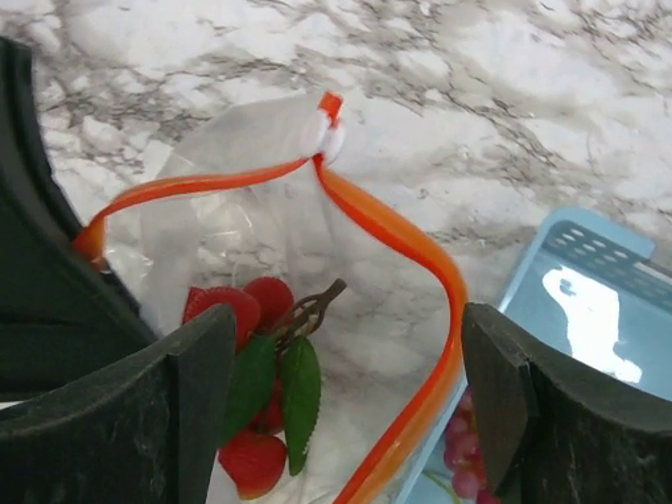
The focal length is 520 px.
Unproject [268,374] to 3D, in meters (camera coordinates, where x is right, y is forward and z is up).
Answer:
(-0.036, 0.285, -0.066)

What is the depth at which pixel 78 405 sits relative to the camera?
8.0 cm

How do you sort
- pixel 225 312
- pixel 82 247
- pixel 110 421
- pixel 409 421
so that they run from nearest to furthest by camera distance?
1. pixel 110 421
2. pixel 225 312
3. pixel 82 247
4. pixel 409 421

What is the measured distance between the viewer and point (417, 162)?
0.399m

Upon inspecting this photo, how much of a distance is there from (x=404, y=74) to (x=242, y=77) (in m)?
0.130

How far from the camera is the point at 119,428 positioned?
3.14 inches

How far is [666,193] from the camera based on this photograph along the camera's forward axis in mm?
373

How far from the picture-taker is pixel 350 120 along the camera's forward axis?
1.340 ft

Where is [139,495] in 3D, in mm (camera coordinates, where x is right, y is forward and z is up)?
(-32, 86, -40)

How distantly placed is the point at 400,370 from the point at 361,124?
0.191 metres

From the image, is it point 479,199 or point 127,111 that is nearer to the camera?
point 479,199

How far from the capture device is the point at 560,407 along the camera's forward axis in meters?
0.076

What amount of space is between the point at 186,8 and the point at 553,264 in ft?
1.178

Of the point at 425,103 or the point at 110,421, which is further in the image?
the point at 425,103

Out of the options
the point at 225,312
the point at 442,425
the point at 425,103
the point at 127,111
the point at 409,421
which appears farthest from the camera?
the point at 127,111

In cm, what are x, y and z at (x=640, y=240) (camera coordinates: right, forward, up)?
(18.0, 29.4, 0.7)

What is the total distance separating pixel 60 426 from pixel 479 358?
0.089m

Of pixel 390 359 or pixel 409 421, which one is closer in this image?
pixel 409 421

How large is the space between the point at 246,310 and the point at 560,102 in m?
0.285

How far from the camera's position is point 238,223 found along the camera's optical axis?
41.2cm

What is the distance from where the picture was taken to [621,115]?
1.253 ft

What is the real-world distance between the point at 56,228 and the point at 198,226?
0.855 ft

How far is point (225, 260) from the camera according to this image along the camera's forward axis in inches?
16.18
